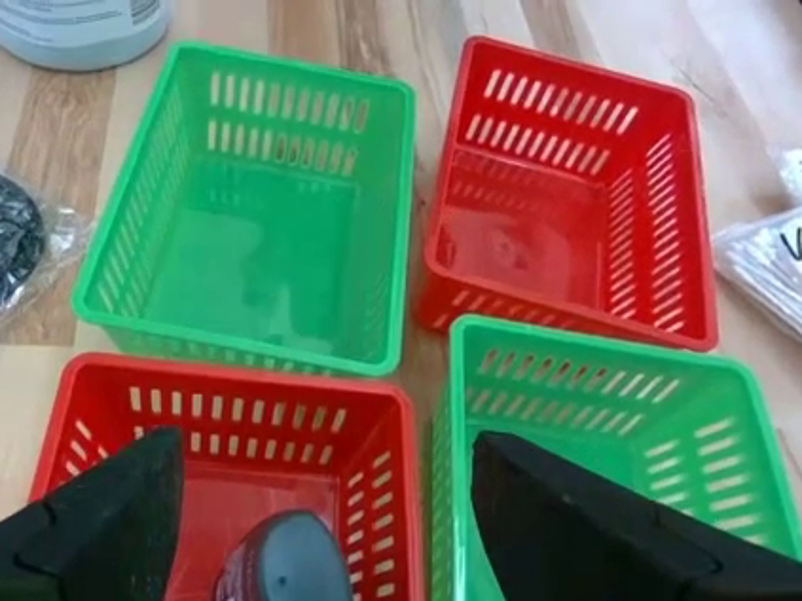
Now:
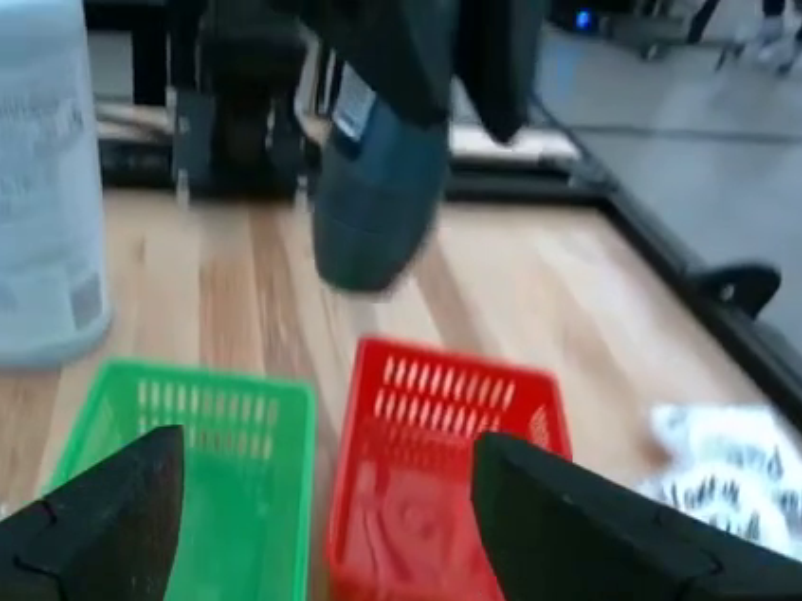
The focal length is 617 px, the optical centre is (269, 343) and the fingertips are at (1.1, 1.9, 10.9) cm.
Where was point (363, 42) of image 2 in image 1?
out of view
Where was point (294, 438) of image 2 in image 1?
[387, 147]
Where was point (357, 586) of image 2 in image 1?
[459, 287]
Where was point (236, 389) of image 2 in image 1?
[322, 87]
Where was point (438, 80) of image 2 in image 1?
out of view
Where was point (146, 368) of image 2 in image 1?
[222, 54]
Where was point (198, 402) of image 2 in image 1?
[277, 103]
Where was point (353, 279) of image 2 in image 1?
out of view
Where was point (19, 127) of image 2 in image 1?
out of view
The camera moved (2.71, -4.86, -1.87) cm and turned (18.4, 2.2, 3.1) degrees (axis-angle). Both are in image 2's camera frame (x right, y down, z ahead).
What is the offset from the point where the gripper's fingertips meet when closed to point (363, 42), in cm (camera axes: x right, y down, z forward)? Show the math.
Match in image 1: out of view, so can't triangulate
Depth ~ 16.3 cm
Right of the camera = (x - centre x) * depth / focal length = (363 - 269) * 16.3 / 617 = 2.5 cm
Down from the camera = (y - centre y) * depth / focal length = (42 - 343) * 16.3 / 617 = -8.0 cm
From the fingertips = (right, down, depth) - fingertips = (2.5, -8.0, 16.3) - (1.1, 1.9, 10.9) = (1.4, -9.9, 5.4) cm
Between the fingers? no
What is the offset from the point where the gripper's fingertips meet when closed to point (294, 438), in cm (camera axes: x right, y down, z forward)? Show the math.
Match in image 1: (387, 147)
Lens distortion: small
Without the rotation = (387, 147) rotated by (-18.4, -2.2, -3.1) degrees = (352, 347)
Parallax in y = 347 - 438 = -91 px
Pixels from centre = 347 - 343 = 4 px
Depth = (focal length * move down - pixels from centre * move ahead) / parallax = (617 * (-4.86) - 4 * (-1.87)) / (-91) = (-2998.62 - (-7.48)) / (-91) = -2991.14 / (-91) = 32.9 cm
Right of the camera = (x - centre x) * depth / focal length = (294 - 269) * 32.9 / 617 = 1.3 cm
Down from the camera = (y - centre y) * depth / focal length = (438 - 343) * 32.9 / 617 = 5.1 cm
From the fingertips = (right, down, depth) - fingertips = (1.3, 5.1, 32.9) - (1.1, 1.9, 10.9) = (0.2, 3.2, 22.0) cm
Between the fingers? no
